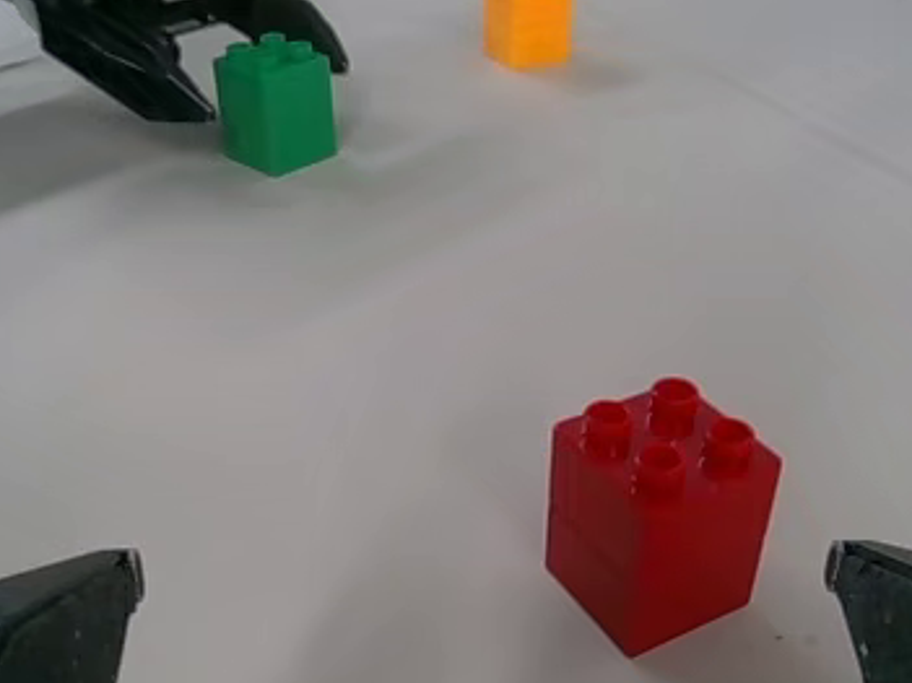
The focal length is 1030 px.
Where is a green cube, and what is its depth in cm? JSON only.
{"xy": [276, 81], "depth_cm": 36.4}
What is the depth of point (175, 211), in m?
0.361
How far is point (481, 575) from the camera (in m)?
0.216
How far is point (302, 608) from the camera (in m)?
0.210
